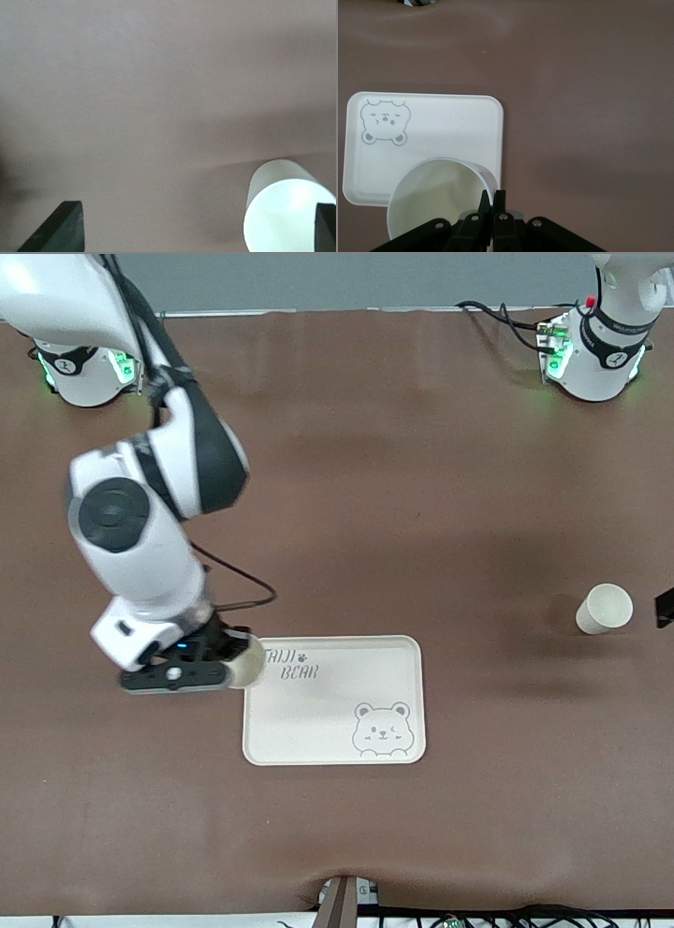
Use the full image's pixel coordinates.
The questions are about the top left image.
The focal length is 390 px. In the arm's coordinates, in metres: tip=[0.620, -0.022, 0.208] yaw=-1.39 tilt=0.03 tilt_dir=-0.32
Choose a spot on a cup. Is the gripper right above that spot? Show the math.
Cup: at (283, 230)
Going straight down, the gripper lands at: (209, 126)
Offset right in the picture: about 0.058 m
Offset up in the picture: about -0.070 m
Picture right, in the arm's axes = (cos(yaw), sin(yaw)) = (cos(-1.39), sin(-1.39)) = (0.180, -0.984)
Picture up, in the arm's axes = (-sin(yaw), cos(yaw)) = (0.984, 0.180)
Move = offset right * picture right + offset up * picture up = 0.058 * (0.180, -0.984) + (-0.070) * (0.984, 0.180) = (-0.058, -0.070) m
Target = tip + move = (0.620, -0.022) + (-0.058, -0.070) = (0.562, -0.092) m
Length of the move = sqrt((-0.058)^2 + (-0.070)^2) = 0.091 m
Lined up (within 0.02 m)? 0.091 >= 0.02, so no
